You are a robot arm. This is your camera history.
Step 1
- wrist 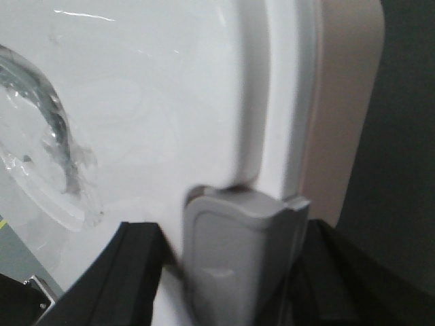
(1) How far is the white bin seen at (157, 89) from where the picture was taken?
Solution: About 90 millimeters
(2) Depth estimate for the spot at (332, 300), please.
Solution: About 77 millimeters
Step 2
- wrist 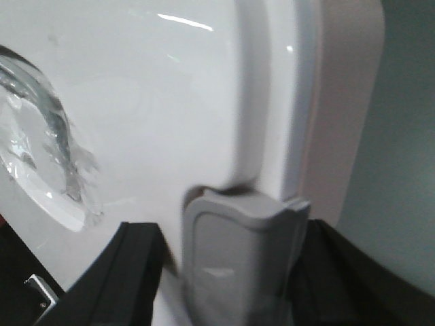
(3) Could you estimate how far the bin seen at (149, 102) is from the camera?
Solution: About 94 millimeters
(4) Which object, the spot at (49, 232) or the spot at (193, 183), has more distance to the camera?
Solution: The spot at (49, 232)
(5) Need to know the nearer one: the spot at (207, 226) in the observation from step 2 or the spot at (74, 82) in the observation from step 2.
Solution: The spot at (207, 226) in the observation from step 2
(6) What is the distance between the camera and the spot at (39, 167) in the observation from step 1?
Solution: About 163 millimeters
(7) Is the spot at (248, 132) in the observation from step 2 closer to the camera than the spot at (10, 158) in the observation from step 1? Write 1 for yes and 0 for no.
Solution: 1
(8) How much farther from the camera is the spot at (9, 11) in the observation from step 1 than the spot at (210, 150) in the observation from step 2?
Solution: 43 millimeters
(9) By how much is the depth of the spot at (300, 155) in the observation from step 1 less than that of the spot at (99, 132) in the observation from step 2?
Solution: 34 millimeters
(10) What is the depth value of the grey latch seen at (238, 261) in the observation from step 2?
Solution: About 87 millimeters
